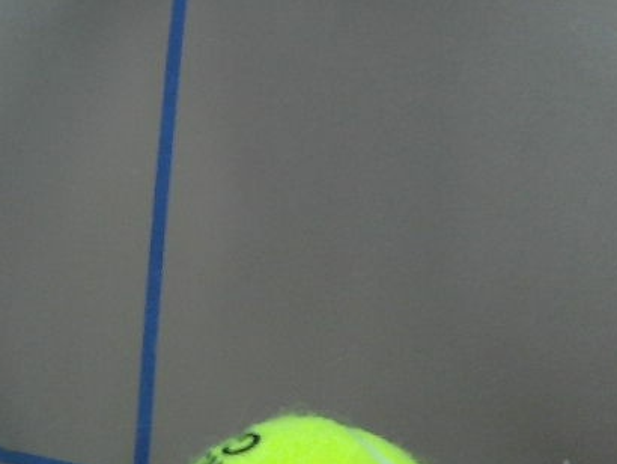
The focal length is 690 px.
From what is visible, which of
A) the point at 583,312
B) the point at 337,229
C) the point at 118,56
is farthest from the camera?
the point at 118,56

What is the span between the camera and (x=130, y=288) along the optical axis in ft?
1.413

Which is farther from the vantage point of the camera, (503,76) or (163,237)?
(163,237)

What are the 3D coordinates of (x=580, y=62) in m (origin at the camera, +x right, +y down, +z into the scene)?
(0.144, -0.091, 0.382)

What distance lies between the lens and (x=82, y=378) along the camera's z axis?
0.434m

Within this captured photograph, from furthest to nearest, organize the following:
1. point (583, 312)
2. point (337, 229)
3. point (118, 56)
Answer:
point (118, 56), point (337, 229), point (583, 312)

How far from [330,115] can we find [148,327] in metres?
0.171

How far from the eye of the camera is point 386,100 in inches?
15.85

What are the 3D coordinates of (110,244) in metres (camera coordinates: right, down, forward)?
(-0.126, 0.008, 0.435)

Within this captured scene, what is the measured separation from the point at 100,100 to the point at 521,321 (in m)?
0.288

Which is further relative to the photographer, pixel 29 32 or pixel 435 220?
pixel 29 32

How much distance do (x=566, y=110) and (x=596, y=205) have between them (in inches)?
2.07

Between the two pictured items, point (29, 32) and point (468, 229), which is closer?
point (468, 229)

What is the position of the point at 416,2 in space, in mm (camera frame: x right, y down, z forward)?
(62, -132, 402)

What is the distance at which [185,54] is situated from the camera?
0.432 metres

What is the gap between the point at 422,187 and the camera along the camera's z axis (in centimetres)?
39.6

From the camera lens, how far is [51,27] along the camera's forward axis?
0.454 metres

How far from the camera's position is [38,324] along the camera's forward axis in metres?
0.444

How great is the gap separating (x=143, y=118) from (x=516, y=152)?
22.5 cm

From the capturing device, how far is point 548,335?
378 millimetres

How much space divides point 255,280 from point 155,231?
0.072 m

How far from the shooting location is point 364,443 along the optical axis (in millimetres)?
154

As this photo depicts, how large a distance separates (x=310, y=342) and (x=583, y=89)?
0.202 m
